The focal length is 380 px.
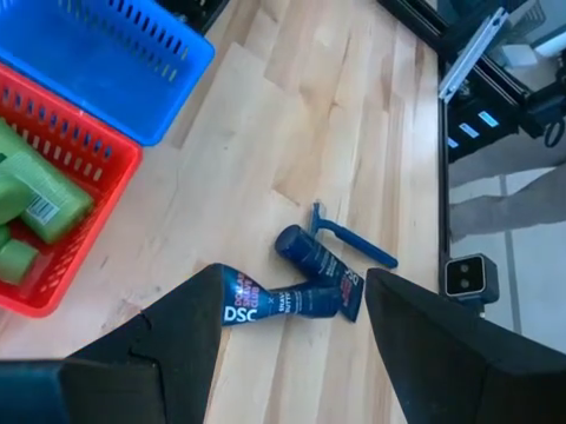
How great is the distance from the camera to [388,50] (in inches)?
22.52

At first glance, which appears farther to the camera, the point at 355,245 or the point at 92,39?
the point at 355,245

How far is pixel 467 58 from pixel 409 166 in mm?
242

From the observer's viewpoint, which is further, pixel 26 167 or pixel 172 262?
pixel 172 262

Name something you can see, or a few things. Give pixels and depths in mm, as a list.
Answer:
- blue razor (353, 240): 375 mm

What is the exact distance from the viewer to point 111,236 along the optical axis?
0.254 meters

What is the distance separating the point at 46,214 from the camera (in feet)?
0.689

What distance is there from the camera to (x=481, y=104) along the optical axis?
74.3cm

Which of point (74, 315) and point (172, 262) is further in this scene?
point (172, 262)

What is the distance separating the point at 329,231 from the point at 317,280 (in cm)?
6.4

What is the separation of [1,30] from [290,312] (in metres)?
0.287

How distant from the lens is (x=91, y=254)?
243 millimetres

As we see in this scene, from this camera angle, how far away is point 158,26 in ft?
0.930

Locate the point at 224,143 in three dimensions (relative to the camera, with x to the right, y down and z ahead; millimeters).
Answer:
(-52, -61, 336)

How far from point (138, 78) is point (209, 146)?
3.09 inches

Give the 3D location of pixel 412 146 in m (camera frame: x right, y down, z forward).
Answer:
(0.171, -0.087, 0.519)

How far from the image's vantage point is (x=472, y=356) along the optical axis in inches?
2.49

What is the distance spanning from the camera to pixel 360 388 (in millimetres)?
330
